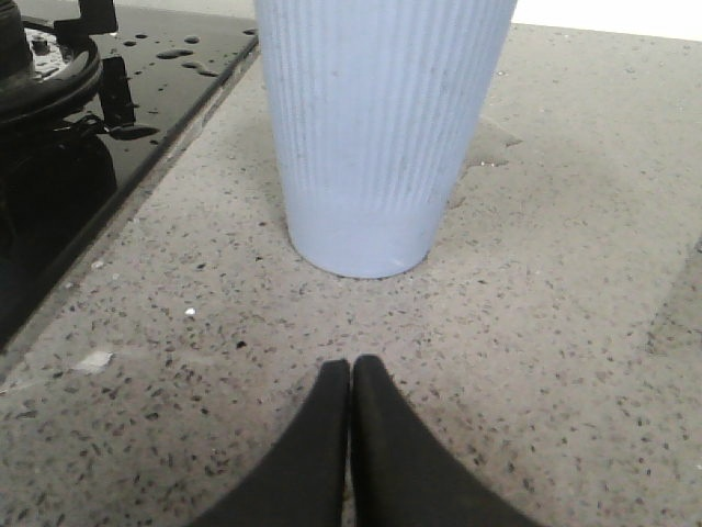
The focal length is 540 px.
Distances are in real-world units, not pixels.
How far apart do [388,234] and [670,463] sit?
10.4 cm

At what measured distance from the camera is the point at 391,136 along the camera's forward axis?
0.490ft

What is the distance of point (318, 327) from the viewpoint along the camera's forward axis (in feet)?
0.591

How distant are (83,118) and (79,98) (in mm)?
17

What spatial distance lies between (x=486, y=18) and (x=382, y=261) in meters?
0.086

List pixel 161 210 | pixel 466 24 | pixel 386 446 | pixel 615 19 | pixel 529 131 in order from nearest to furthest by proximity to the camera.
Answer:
pixel 386 446, pixel 466 24, pixel 161 210, pixel 529 131, pixel 615 19

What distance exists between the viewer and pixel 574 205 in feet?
0.833

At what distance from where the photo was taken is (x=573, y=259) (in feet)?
0.726

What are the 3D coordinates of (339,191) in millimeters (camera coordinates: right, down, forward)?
(-3, -18, 166)

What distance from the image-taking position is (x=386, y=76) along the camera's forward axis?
0.136 m

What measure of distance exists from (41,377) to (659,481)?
0.175 m

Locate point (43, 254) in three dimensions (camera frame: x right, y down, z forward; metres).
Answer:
(-0.104, 0.001, 0.186)

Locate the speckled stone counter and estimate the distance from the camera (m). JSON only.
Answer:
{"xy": [527, 331], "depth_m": 0.188}

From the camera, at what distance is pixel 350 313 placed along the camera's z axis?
0.612ft

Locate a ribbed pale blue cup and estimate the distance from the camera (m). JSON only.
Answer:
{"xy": [373, 122], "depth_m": 0.146}

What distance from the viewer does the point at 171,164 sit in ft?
0.822

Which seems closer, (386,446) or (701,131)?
(386,446)

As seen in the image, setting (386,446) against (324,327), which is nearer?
(386,446)

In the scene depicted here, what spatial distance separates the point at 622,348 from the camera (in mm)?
185
